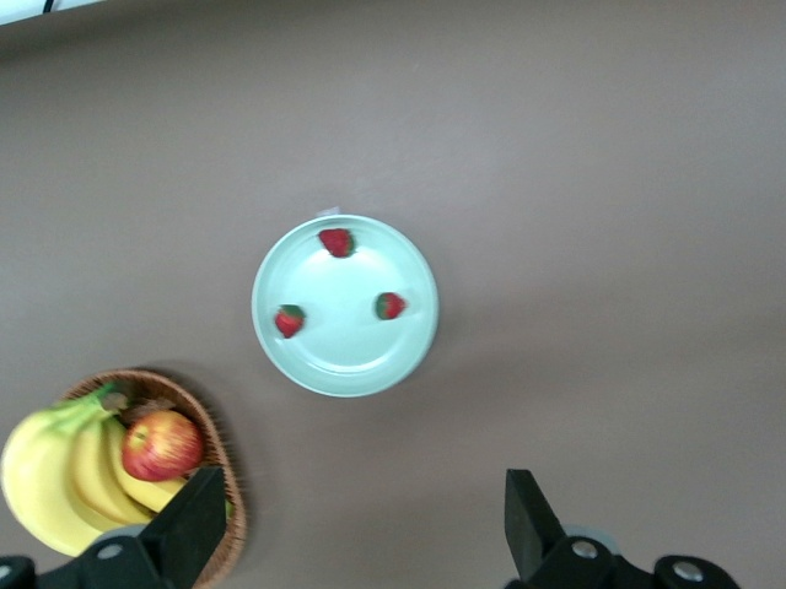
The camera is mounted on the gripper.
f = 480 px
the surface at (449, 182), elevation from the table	0.0 centimetres
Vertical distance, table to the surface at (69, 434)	9.9 centimetres
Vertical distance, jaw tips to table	37.6 centimetres
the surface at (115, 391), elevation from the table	6.5 centimetres
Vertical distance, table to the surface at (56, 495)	11.6 centimetres
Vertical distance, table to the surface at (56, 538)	11.8 centimetres
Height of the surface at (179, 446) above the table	6.0 centimetres
